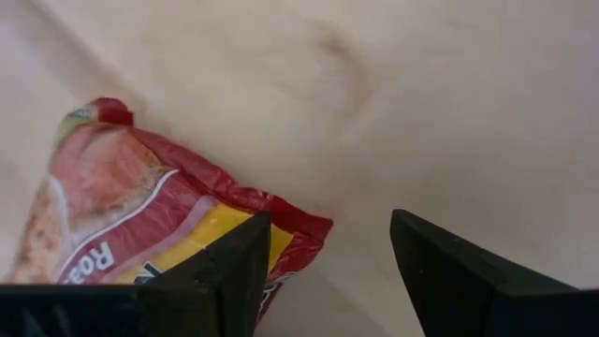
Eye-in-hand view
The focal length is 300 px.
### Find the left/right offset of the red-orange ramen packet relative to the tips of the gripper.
left by 71 mm

